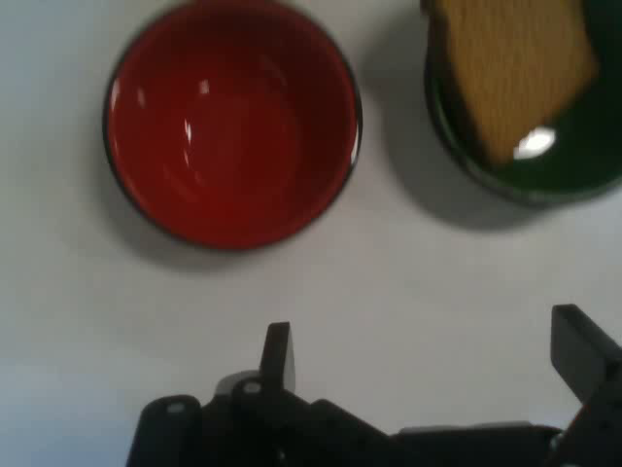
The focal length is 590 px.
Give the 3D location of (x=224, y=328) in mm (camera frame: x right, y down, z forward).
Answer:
(-57, 62, 384)

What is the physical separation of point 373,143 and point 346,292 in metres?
0.102

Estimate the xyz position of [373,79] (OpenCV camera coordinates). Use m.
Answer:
(0.042, -0.104, 0.399)

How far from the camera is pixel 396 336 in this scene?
387 millimetres

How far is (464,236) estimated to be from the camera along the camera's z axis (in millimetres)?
393

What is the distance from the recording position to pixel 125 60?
0.340 m

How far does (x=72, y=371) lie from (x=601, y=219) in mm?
360

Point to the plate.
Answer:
(544, 165)

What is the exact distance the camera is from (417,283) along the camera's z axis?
39.0 centimetres

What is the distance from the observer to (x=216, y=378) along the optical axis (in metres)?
0.382

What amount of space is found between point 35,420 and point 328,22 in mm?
322

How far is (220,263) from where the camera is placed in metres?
0.388

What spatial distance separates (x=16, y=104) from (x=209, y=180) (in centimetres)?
13.7

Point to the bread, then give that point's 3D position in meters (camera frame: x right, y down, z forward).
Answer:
(509, 62), at (0.115, -0.099, 0.343)

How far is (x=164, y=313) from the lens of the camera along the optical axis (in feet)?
1.258

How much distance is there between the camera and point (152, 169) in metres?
0.360
